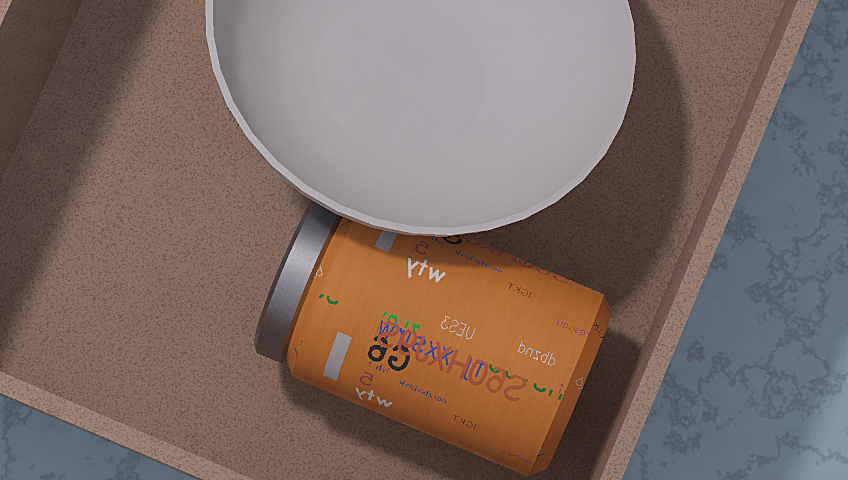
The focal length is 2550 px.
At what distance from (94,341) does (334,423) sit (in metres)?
0.110

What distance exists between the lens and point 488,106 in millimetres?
1086

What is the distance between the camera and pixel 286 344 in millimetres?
1041

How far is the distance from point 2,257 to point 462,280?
0.703 feet

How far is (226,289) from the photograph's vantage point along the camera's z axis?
1.105 meters

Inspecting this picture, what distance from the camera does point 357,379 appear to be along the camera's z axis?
1034 millimetres

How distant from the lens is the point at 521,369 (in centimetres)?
101.8

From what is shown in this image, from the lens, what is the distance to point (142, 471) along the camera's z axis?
109.7cm

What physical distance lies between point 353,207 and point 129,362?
0.137 metres

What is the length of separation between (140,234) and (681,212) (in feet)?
0.773

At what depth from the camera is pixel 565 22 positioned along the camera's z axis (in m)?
1.087

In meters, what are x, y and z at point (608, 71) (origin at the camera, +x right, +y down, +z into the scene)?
(0.077, -0.070, 1.066)

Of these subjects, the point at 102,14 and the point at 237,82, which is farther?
the point at 102,14

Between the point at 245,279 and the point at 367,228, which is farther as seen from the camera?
the point at 245,279

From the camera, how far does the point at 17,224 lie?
1.109 metres

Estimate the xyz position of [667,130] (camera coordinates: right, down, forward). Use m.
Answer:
(0.106, -0.048, 1.114)

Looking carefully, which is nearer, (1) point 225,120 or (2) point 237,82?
(2) point 237,82

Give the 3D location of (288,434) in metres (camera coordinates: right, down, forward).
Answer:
(-0.058, 0.084, 1.096)

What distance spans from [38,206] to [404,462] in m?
0.195

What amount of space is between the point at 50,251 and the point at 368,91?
157mm

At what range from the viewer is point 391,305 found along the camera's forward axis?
1.021 metres
